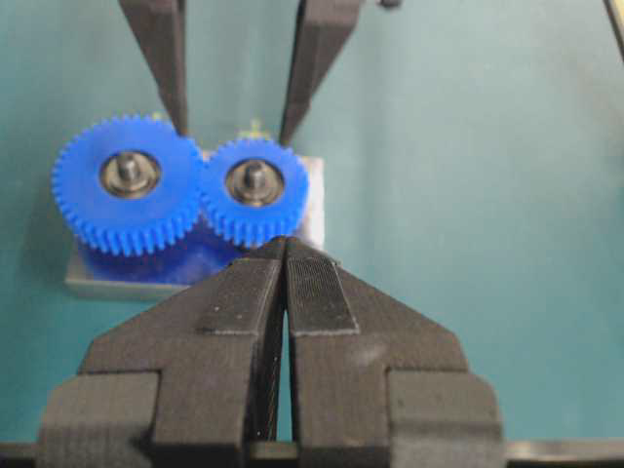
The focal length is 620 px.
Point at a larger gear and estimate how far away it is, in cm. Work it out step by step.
Location: (124, 210)
Endpoints: (51, 181), (199, 190)
Size in pixels = sqrt((199 - 51)^2 + (190 - 181)^2) = 148 px
True size: about 7.9 cm
Distance = focal length * true size / size in pixels = 620 * 7.9 / 148 = 33.1 cm
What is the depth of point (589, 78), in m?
0.50
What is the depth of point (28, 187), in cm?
40.2
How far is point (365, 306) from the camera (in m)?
0.10
